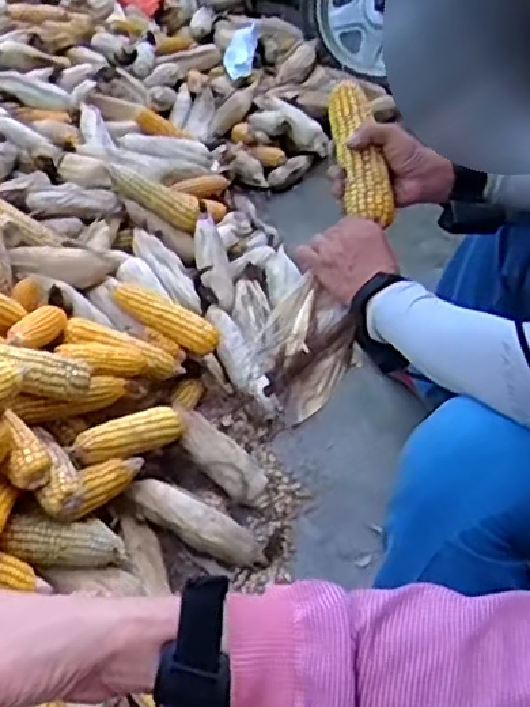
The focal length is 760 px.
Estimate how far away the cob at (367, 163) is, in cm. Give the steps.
Edges: (349, 79), (373, 221)
Real size: about 15.2 cm
Apparent size = sqrt((373 - 349)^2 + (221 - 79)^2) = 144 px
Distance = focal length * real size / apparent size = 760 * 15.2 / 144 = 80.2 cm
